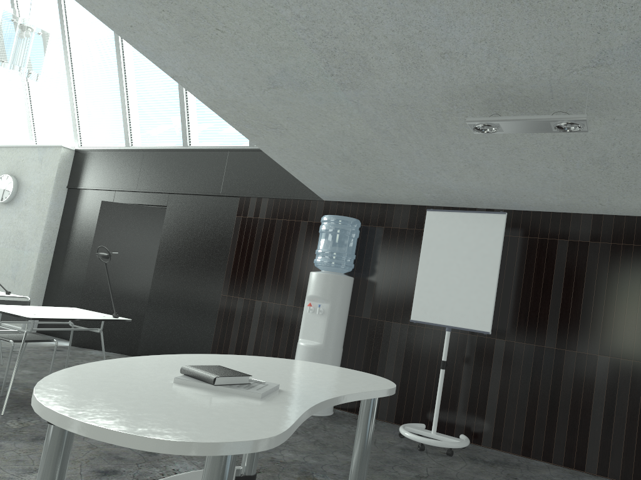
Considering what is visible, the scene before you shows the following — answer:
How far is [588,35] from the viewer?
2.45 meters

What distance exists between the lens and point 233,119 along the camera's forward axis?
4147mm

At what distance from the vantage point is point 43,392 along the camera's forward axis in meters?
1.45

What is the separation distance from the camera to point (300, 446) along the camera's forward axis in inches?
153

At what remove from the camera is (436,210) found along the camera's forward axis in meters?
4.66

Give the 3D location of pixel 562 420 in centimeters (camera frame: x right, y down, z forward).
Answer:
(189, 141, 434)

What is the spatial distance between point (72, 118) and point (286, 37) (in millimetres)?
5656

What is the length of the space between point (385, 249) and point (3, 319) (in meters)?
3.31

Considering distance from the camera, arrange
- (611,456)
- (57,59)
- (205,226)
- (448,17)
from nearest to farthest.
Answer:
(448,17)
(611,456)
(205,226)
(57,59)

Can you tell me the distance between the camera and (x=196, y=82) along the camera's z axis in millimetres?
3692

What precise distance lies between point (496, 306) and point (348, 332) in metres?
1.39

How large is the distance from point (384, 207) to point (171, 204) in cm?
274

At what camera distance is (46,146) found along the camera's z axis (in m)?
7.66

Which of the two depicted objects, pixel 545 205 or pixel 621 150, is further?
pixel 545 205

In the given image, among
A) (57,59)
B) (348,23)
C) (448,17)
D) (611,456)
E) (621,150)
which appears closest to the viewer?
(448,17)

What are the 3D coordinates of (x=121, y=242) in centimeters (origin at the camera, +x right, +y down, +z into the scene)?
(-243, 3, 678)

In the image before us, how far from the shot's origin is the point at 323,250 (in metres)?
5.02

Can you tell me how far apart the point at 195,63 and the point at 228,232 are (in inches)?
115

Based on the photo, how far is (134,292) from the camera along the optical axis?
6.68 m

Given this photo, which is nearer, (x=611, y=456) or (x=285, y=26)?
(x=285, y=26)

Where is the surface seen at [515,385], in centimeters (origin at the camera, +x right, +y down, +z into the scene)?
(159, 119, 453)

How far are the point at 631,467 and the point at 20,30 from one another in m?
5.23

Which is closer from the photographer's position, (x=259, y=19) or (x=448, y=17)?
(x=448, y=17)
